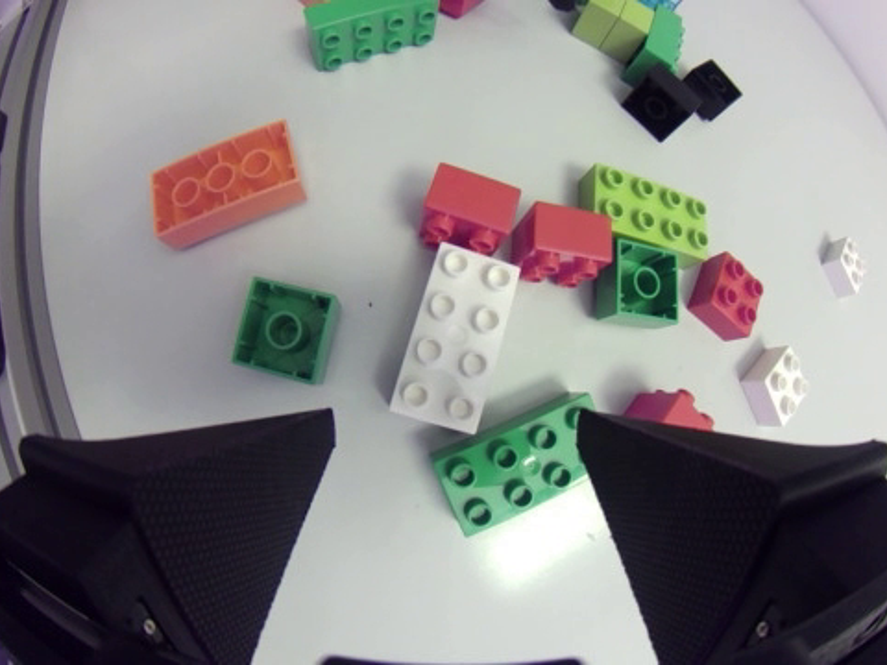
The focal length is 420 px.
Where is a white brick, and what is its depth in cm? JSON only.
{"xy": [457, 337], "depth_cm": 14.6}
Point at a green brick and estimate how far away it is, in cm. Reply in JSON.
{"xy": [514, 460], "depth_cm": 13.9}
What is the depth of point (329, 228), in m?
0.16
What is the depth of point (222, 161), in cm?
14.5
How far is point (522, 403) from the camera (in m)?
0.17
